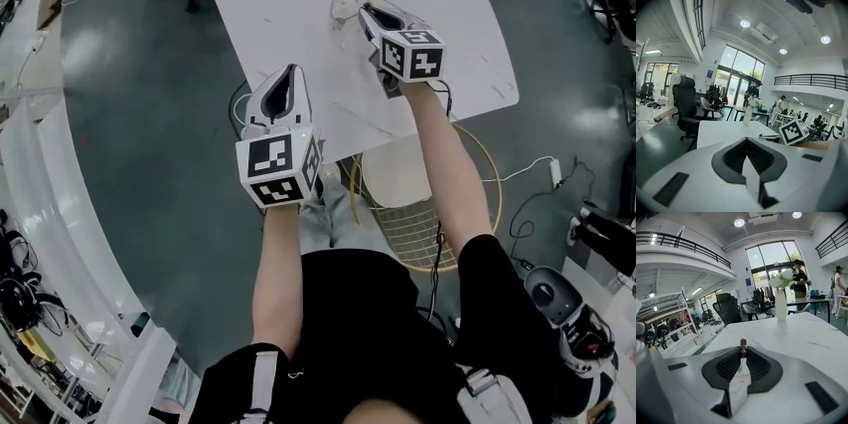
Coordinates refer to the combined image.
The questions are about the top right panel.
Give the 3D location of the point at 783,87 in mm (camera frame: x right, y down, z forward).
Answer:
(3163, -1411, 4037)

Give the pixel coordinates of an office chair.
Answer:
(687,103)

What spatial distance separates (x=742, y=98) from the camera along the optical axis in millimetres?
4707

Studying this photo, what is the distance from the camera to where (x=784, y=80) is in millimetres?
4180

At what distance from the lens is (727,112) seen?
3.406 metres

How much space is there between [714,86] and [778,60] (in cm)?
579.2

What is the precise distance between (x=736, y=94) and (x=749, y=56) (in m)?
3.229

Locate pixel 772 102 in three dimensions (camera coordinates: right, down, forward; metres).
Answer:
(2.945, -0.302, 5.543)

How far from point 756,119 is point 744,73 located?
422.7 cm

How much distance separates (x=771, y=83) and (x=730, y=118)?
4693mm

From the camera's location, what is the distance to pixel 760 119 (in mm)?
3829

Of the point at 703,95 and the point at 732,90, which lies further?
the point at 732,90

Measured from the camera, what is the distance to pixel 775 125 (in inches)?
126.76

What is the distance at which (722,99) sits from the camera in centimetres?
382.7

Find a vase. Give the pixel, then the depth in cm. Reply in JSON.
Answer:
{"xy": [748, 112], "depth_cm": 62.8}

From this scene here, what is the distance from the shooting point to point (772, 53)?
392.3cm

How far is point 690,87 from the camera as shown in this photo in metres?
0.883

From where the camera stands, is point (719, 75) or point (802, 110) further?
point (802, 110)
